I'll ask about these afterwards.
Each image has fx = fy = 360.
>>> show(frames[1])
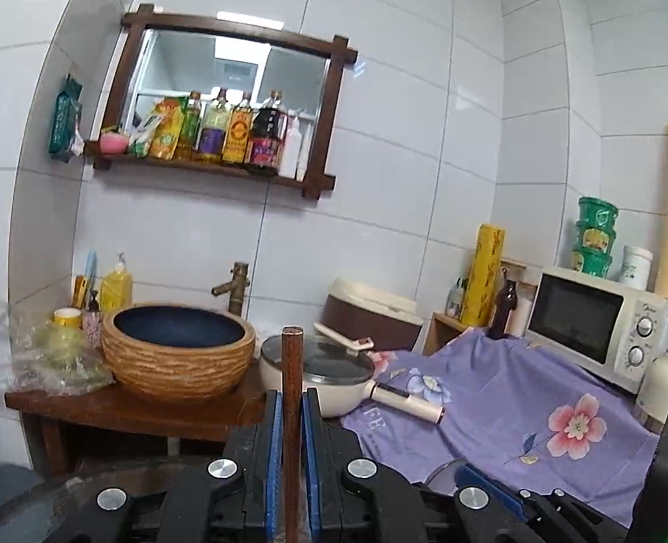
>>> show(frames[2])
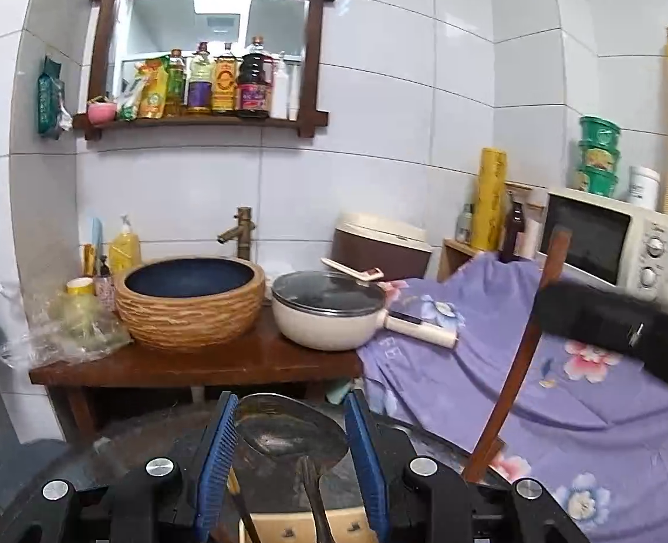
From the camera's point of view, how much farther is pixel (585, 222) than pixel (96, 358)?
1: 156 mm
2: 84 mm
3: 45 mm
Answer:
1
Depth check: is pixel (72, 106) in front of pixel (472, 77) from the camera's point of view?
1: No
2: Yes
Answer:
2
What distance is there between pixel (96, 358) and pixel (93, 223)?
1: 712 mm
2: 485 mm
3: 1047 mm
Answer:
2
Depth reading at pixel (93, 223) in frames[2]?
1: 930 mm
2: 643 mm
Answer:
1
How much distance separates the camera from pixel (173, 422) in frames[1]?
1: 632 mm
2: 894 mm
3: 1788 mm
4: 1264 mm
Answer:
1
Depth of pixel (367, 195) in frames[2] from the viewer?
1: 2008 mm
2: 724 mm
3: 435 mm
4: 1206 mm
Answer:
4
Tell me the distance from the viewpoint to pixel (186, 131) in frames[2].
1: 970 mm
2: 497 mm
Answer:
1
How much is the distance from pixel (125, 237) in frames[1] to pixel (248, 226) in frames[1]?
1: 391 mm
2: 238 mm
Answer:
1
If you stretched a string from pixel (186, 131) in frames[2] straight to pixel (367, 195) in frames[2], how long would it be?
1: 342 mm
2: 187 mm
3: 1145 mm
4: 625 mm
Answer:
4
